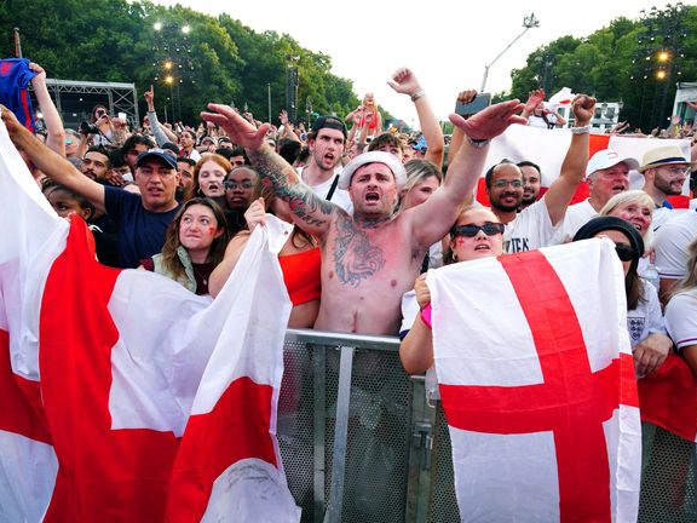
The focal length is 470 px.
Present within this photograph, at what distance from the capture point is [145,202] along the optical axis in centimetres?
350

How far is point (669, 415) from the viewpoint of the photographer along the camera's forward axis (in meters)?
2.04

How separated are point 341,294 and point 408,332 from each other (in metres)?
0.65

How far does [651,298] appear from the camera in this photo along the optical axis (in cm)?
236

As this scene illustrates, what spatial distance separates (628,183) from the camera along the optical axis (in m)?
4.30

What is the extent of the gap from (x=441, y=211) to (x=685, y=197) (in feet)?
13.3

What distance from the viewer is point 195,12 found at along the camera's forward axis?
55.6 metres

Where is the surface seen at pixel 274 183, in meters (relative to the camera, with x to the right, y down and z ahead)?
(-0.45, -0.47, 2.83)

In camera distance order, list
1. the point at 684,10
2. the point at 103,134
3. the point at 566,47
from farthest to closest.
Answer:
the point at 566,47
the point at 684,10
the point at 103,134

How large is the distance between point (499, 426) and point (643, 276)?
1638mm

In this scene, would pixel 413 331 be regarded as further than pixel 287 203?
No

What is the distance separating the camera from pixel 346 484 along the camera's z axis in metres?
2.39

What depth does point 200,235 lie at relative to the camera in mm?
2906

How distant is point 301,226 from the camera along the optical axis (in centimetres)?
289

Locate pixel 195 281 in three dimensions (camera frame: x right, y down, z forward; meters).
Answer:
(-0.94, 0.12, 2.86)

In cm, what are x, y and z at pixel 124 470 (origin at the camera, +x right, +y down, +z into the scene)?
(-108, 100, 225)

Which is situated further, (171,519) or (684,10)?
(684,10)

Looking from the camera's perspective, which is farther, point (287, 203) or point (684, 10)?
point (684, 10)

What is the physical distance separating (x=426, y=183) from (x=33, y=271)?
243cm

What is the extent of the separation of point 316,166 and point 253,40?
6325 cm

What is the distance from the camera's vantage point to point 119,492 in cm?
223

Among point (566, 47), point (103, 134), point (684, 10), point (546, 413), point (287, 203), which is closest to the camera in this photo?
point (546, 413)

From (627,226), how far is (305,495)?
215cm
